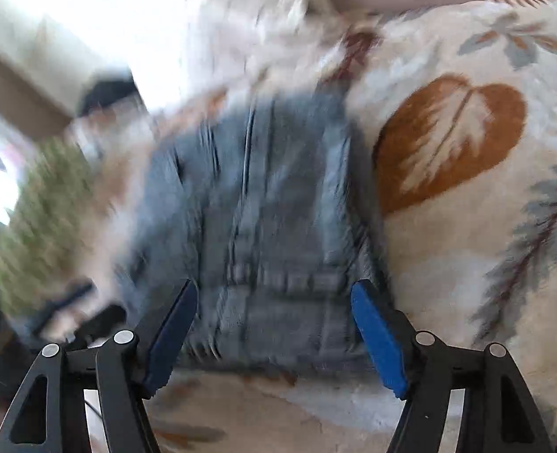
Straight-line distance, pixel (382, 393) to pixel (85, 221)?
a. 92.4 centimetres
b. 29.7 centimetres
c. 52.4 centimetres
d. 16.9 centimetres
c
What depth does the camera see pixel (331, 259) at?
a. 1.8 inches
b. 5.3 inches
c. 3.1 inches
b
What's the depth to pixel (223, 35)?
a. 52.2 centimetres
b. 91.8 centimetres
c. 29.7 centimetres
c
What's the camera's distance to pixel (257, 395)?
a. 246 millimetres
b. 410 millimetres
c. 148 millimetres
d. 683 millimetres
c
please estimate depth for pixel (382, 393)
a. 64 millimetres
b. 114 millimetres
b
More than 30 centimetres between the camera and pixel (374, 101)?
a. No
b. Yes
a
